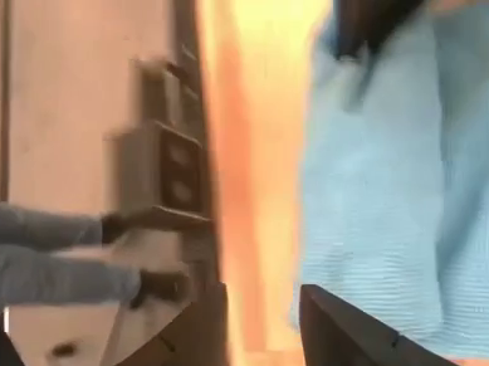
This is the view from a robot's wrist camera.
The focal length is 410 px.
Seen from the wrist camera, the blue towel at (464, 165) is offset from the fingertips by eight centimetres right.
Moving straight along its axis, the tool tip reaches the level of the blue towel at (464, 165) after five centimetres.
